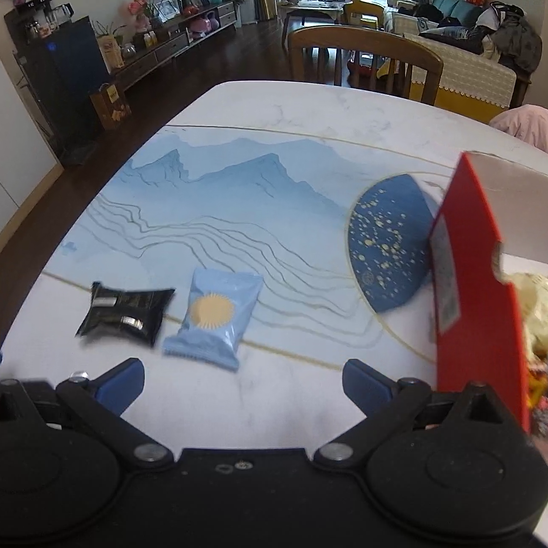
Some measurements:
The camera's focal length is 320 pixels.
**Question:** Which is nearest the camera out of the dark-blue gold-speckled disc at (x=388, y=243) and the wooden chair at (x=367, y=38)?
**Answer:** the dark-blue gold-speckled disc

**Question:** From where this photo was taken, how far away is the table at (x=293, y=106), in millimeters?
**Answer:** 430 mm

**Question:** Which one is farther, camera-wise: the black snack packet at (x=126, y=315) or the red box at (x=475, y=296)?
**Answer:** the black snack packet

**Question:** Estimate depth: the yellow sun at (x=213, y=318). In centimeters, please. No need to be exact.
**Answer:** 24 cm

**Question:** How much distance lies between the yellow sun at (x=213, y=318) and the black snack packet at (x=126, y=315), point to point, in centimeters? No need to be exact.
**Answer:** 7 cm

